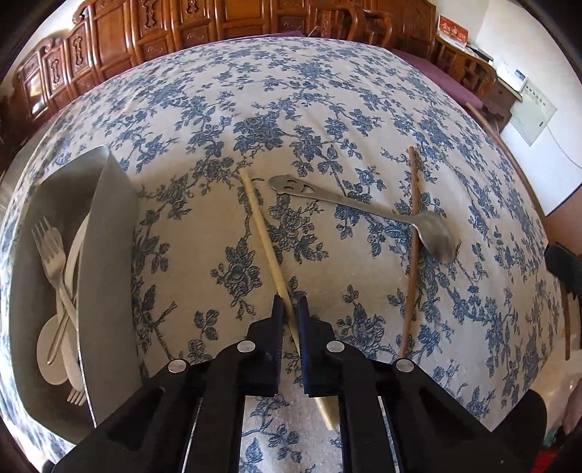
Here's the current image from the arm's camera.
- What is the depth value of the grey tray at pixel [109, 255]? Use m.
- 0.107 m.
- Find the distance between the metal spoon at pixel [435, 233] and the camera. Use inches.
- 5.7 in.
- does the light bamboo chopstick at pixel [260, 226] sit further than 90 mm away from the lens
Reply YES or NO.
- YES.
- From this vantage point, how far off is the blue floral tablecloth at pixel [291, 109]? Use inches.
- 8.4 in.
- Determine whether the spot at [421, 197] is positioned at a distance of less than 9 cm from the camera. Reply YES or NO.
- NO.
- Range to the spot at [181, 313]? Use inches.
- 4.9 in.
